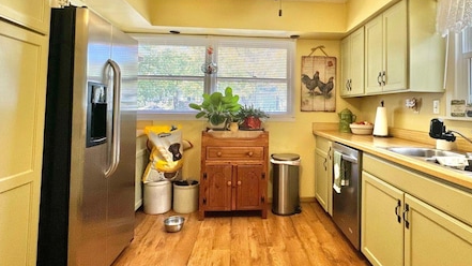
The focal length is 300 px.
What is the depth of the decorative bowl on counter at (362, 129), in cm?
328.1
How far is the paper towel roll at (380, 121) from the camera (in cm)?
305.5
